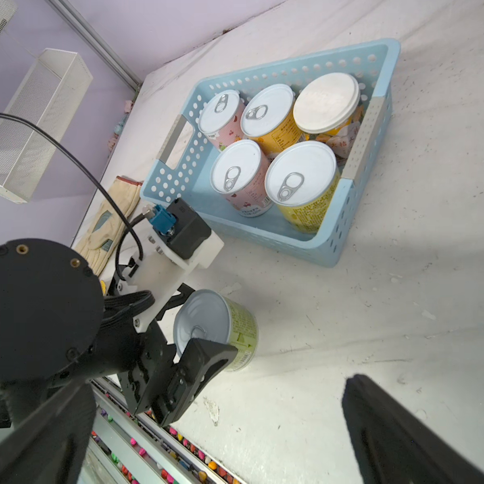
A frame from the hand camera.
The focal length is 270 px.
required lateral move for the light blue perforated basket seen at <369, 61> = right
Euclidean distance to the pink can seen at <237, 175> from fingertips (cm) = 27.4
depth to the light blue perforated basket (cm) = 28.1
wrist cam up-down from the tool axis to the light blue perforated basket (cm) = 11.4 up
